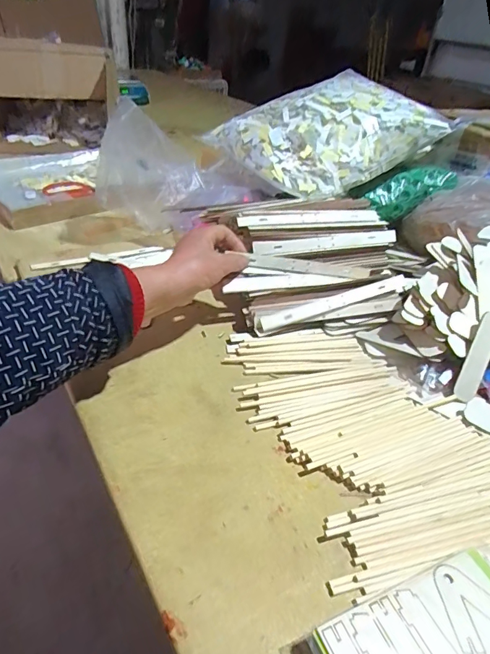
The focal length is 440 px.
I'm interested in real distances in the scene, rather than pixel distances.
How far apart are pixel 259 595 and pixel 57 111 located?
1279 mm

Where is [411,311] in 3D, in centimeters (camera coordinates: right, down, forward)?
(19.8, -1.9, 52.1)

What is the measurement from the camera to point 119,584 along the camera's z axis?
93.4 cm

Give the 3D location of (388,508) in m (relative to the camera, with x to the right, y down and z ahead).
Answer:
(0.119, 0.151, 0.364)

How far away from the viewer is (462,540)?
34.9 cm

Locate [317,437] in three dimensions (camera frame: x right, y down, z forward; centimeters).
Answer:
(7.0, 10.6, 42.1)

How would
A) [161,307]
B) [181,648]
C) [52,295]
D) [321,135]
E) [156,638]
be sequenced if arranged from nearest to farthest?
[181,648], [52,295], [161,307], [321,135], [156,638]

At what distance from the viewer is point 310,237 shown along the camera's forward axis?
1.915ft

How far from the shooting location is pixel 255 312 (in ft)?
1.760

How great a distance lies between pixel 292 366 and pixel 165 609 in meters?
0.273

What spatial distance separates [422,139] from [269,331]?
18.43 inches

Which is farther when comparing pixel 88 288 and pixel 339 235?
pixel 339 235

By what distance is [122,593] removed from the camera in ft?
3.026

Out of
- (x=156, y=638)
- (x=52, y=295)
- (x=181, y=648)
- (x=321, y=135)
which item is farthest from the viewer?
(x=156, y=638)

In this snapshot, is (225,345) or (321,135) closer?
(225,345)

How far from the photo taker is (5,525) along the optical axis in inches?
40.42

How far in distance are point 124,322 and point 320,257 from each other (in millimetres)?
288

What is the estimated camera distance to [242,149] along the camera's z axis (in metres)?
0.721

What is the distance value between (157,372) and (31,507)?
2.666 feet

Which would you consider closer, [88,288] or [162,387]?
[88,288]

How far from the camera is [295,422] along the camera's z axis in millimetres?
437

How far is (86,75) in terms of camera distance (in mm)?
1028

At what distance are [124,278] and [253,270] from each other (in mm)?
184
